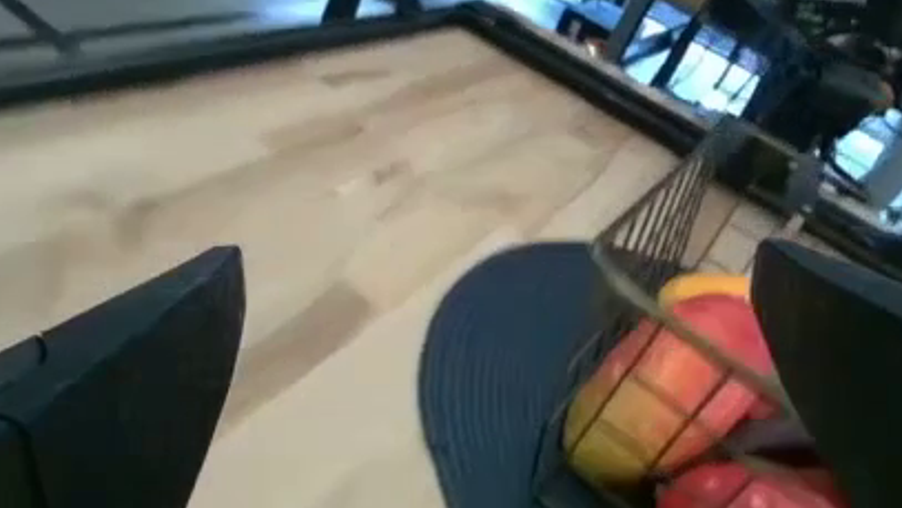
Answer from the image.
1. fingertips to the basket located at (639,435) under 52 cm?
Yes.
